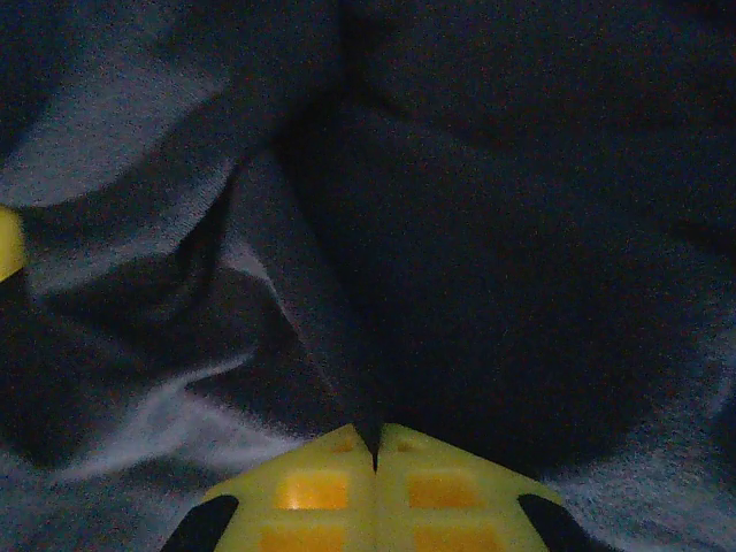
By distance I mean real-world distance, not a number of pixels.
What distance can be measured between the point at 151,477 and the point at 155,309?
4.6 cm

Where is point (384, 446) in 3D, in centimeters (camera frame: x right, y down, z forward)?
(0.3, 2.9, 7.9)

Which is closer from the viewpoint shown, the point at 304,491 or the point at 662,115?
the point at 304,491

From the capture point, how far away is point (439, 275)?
114 mm

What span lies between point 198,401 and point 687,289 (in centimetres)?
12.1

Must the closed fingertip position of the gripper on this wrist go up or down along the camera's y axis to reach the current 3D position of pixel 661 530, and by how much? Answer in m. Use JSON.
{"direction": "down", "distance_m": 0.018}

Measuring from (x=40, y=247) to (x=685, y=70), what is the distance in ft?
0.55

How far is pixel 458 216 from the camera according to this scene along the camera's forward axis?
0.11 metres

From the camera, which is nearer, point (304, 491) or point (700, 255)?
point (304, 491)

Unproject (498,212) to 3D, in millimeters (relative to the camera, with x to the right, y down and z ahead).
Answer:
(32, -17, 110)

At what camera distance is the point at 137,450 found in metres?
0.12

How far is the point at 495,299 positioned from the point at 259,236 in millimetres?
61

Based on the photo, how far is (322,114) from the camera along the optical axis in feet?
0.41

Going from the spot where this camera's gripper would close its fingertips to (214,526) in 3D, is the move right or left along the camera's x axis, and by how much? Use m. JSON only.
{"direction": "left", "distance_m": 0.021}

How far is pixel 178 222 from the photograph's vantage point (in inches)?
4.67

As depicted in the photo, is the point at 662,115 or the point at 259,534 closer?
the point at 259,534

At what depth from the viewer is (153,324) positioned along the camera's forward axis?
0.406ft

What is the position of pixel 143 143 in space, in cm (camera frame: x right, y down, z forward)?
(-5.8, -3.5, 11.5)

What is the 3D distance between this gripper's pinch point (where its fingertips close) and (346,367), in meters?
0.02

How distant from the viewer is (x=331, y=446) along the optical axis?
0.08 m

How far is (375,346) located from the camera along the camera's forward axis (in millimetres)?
114

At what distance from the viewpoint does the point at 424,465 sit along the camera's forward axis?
7.2 cm

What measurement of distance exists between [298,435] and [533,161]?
0.291 ft

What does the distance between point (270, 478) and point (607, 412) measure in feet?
0.25

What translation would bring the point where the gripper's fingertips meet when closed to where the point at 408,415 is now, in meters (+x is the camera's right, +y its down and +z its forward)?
(0.008, -0.002, 0.016)
